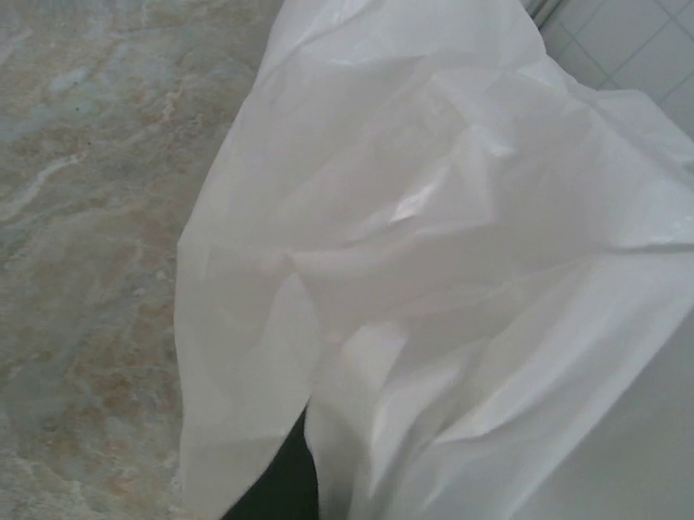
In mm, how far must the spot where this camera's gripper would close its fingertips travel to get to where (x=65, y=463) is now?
180

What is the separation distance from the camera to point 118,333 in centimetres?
23.4

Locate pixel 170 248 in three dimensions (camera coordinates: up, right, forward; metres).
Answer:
(0.009, -0.111, 0.269)

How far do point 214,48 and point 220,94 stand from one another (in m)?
0.060

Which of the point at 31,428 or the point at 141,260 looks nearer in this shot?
the point at 31,428

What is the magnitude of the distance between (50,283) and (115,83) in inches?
6.65

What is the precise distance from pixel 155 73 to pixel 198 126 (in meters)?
0.062

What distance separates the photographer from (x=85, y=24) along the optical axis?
0.337 m

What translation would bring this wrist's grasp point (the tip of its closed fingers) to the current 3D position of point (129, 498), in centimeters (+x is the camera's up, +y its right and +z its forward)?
(-8.0, -10.4, 10.5)

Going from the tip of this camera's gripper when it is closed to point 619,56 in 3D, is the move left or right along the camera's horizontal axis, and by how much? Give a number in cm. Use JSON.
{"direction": "right", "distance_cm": 38.1}

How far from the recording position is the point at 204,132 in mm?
325

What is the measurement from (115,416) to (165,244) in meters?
0.106

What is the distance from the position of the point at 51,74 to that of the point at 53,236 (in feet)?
0.454

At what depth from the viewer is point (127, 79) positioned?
12.75 inches

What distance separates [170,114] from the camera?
32.2 centimetres

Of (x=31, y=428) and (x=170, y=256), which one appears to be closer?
(x=31, y=428)

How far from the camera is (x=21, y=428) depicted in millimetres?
199

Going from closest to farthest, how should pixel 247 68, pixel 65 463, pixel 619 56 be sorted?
pixel 65 463 < pixel 247 68 < pixel 619 56

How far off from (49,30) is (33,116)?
0.090m

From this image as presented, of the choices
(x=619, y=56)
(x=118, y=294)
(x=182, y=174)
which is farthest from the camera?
(x=619, y=56)

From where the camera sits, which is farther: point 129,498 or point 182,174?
point 182,174

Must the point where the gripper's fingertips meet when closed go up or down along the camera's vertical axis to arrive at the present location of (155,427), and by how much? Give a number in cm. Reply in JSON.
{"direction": "down", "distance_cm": 5.3}

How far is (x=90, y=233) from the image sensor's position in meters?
0.256

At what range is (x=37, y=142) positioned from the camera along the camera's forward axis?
273mm

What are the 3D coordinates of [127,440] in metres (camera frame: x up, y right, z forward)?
(-0.090, -0.110, 0.211)

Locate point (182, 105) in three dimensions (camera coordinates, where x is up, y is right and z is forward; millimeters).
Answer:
(122, -128, 331)

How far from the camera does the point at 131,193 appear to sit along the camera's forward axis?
27.8 centimetres
